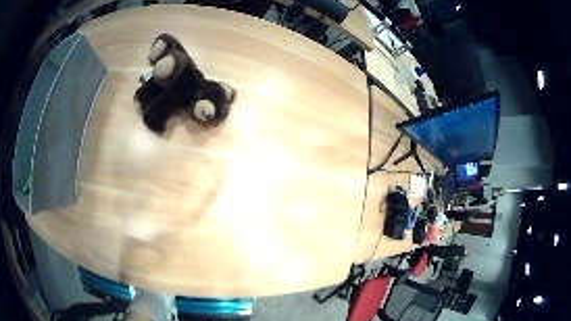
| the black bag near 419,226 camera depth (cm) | 67 |
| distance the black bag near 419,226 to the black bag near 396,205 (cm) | 38 |
